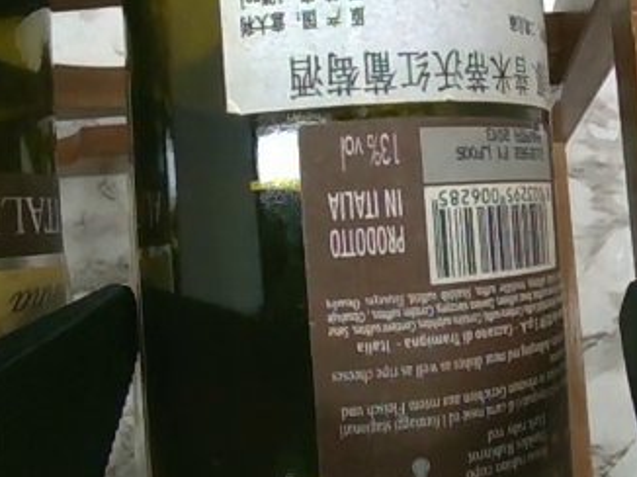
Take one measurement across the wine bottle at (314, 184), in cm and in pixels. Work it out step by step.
Real span ≈ 6.5 cm
Edge pixels: (136, 194), (549, 173)
Span in the image = √((549 - 136)² + (194 - 173)²) = 414 px
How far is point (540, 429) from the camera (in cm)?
12.8
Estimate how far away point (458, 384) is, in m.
0.119
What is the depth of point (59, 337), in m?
0.113
